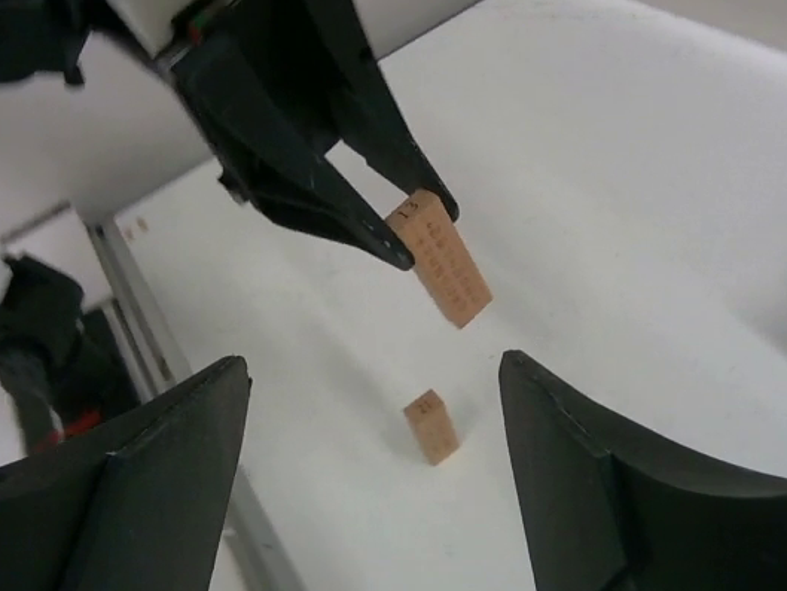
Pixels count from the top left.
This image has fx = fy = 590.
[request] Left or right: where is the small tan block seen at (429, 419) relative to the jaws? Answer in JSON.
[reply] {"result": "right"}
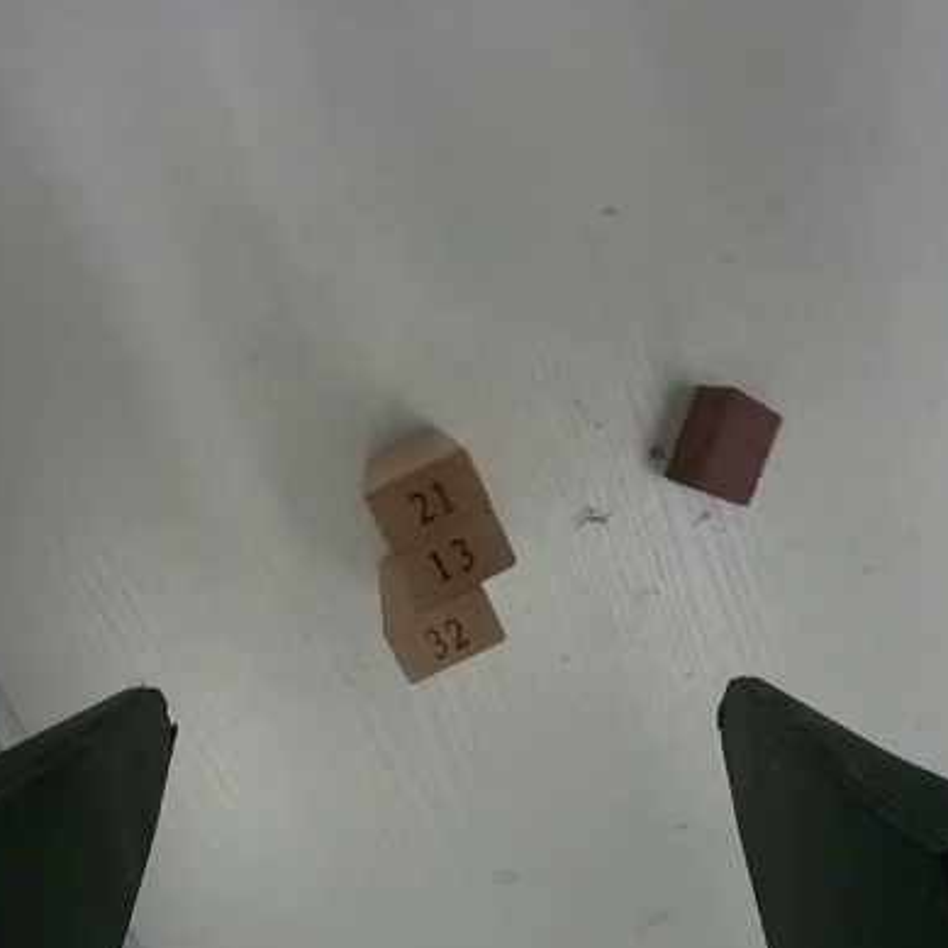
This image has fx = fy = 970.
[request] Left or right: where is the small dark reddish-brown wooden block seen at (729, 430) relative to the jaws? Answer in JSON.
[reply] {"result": "right"}
